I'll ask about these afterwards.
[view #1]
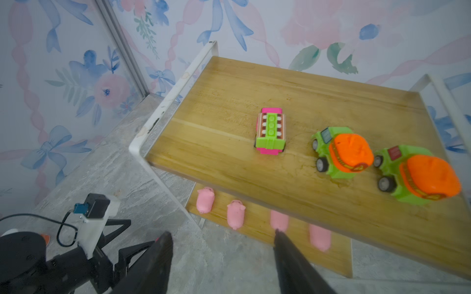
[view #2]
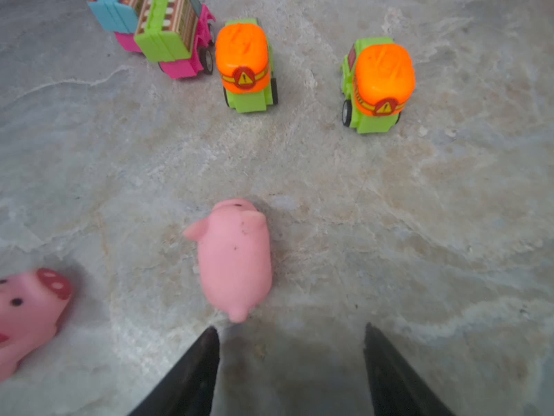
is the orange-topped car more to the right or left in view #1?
right
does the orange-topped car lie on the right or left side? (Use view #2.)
right
